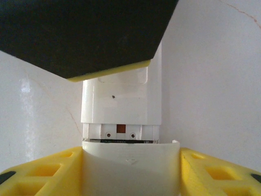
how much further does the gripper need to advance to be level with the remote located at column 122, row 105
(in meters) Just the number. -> 0.018
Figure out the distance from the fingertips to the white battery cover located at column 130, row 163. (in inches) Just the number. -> 0.5
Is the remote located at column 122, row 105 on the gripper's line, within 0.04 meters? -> Yes.
